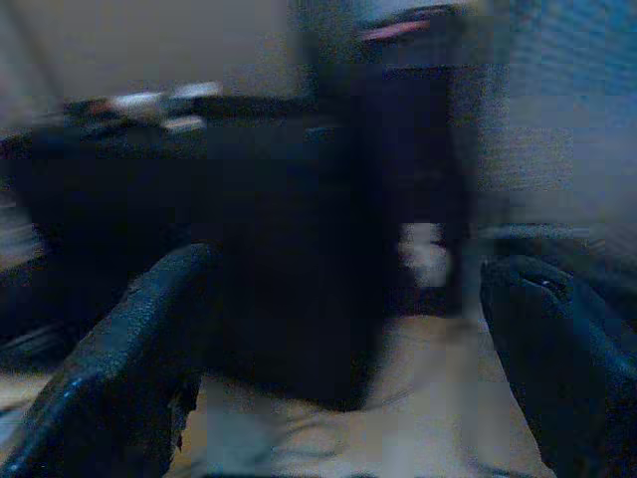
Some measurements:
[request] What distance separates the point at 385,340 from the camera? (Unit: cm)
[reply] Close to 99.3cm.
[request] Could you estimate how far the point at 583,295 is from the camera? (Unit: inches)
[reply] Roughly 2.9in from the viewpoint.
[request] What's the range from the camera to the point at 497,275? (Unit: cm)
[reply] That's 9.3cm.
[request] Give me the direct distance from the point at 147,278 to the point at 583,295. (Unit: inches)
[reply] I'd say 3.2in.
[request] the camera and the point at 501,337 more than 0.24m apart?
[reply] no
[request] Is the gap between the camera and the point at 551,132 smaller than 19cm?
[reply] no
